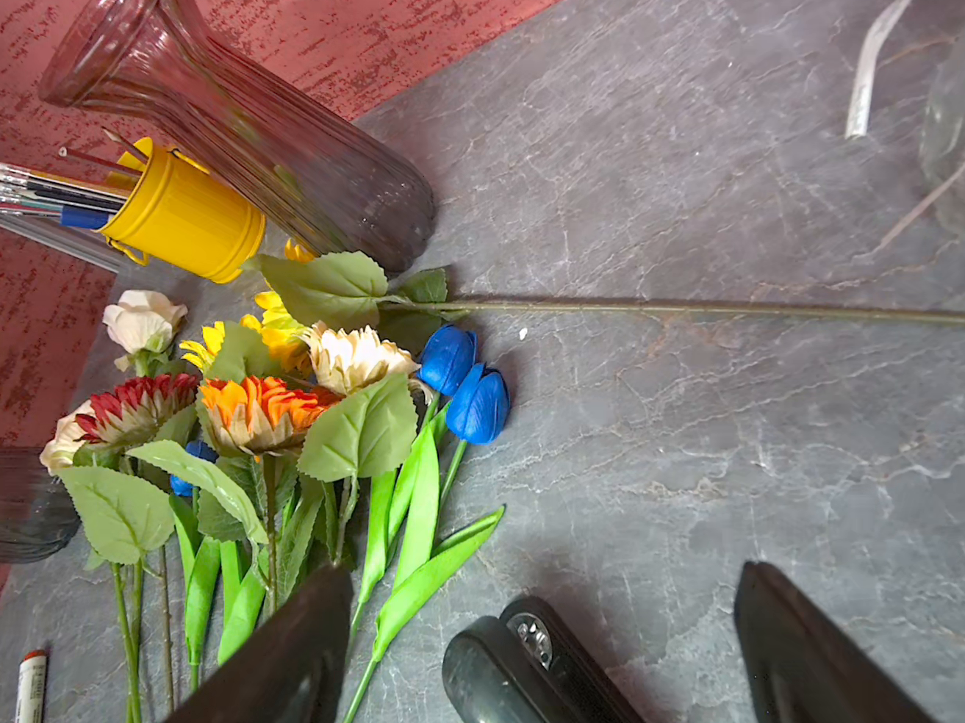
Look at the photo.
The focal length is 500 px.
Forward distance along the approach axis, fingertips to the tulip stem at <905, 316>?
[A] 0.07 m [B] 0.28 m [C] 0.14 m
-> [C]
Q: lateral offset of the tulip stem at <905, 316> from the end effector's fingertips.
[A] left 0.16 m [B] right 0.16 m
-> [B]
